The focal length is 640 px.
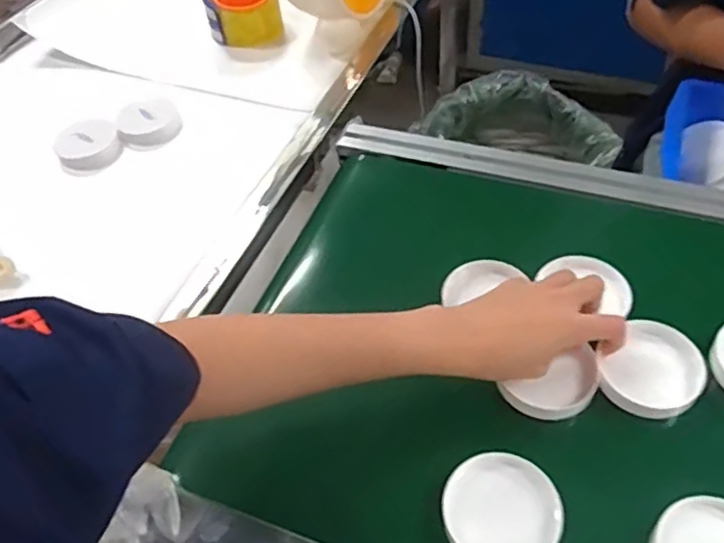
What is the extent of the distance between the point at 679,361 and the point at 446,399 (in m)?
0.182

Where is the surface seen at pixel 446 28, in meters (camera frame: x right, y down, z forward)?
(0.169, -0.486, 1.264)

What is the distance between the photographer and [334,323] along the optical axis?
1.447 ft

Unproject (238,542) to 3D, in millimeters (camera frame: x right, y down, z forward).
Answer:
(-86, 189, 452)

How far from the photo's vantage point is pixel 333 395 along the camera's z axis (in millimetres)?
545

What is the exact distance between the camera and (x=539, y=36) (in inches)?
72.08

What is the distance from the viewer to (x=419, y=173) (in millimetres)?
701

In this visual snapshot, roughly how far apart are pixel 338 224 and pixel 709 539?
0.449 metres

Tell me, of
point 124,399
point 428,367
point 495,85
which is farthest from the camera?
point 495,85

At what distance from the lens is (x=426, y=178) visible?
2.298 ft

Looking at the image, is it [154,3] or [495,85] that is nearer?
[154,3]

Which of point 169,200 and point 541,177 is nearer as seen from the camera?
point 541,177

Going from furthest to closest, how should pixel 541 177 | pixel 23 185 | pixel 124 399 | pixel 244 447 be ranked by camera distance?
pixel 23 185 > pixel 541 177 > pixel 244 447 > pixel 124 399

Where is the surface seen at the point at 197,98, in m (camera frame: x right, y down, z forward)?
(-0.216, -0.228, 0.839)

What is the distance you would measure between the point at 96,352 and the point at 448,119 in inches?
38.57

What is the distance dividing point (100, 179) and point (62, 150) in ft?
0.184

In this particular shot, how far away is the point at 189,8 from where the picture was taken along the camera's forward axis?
3.492ft

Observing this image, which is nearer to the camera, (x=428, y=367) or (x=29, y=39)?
(x=428, y=367)

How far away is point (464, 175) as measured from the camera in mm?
690

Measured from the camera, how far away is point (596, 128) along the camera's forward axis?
119.6 cm

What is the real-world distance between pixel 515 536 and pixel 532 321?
147 mm

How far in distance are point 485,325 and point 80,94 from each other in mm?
670

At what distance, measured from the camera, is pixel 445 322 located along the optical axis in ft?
1.496
